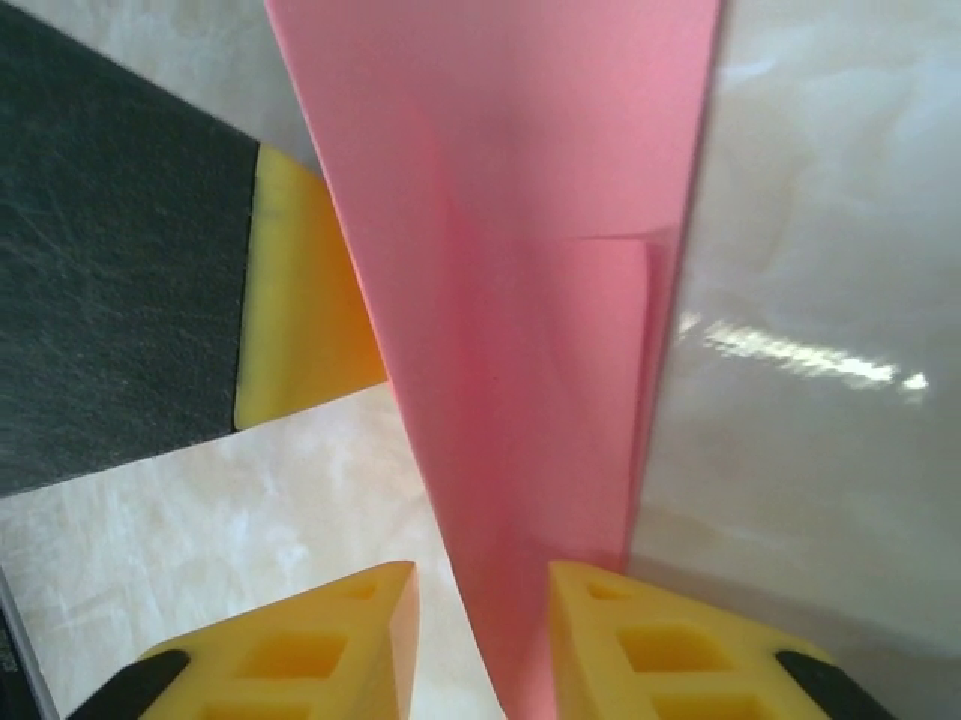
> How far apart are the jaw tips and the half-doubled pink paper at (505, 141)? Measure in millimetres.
75 mm
